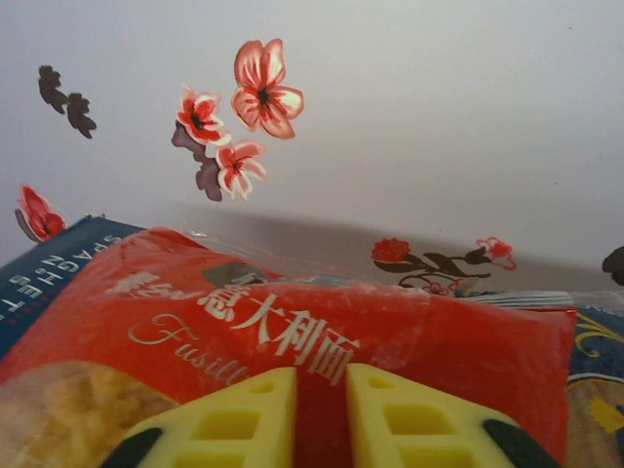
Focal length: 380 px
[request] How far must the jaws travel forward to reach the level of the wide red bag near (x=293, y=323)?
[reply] 0.014 metres
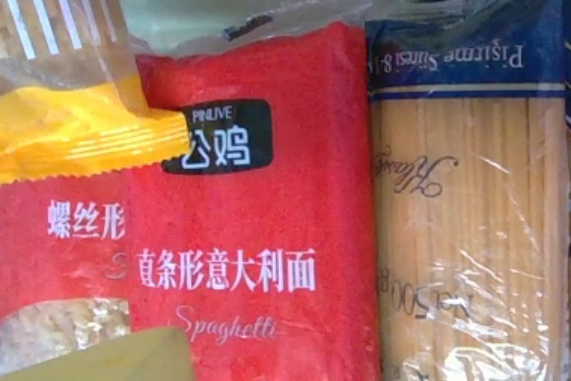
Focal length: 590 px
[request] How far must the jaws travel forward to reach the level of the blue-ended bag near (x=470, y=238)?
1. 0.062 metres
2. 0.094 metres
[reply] 1. 0.062 metres
